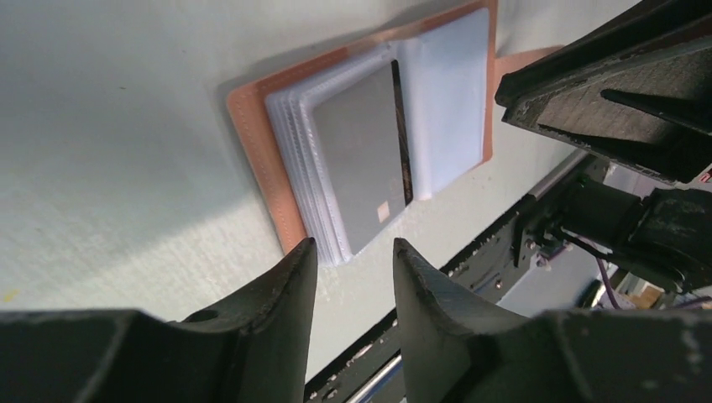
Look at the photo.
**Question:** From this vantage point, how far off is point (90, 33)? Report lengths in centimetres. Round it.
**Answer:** Somewhere near 10 centimetres.

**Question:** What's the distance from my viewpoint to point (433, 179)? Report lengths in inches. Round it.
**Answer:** I'd estimate 9 inches.

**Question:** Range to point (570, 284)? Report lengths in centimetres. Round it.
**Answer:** About 63 centimetres from the camera.

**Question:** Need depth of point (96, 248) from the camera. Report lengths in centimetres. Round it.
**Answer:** 13 centimetres from the camera.

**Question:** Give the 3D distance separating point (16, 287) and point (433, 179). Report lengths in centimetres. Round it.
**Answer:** Looks like 19 centimetres.

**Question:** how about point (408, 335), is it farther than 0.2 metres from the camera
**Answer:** Nope.

